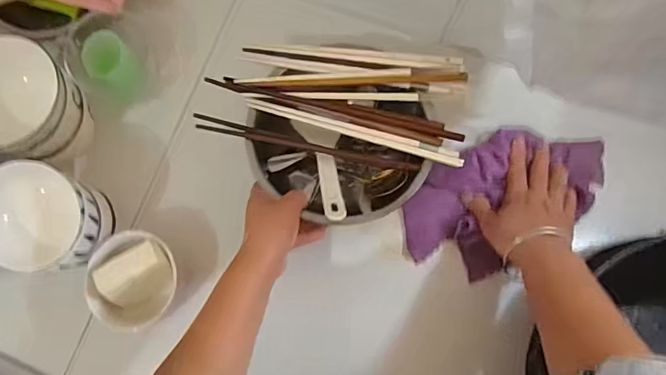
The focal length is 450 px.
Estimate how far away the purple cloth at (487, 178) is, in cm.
52.7
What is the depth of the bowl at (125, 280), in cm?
54.2
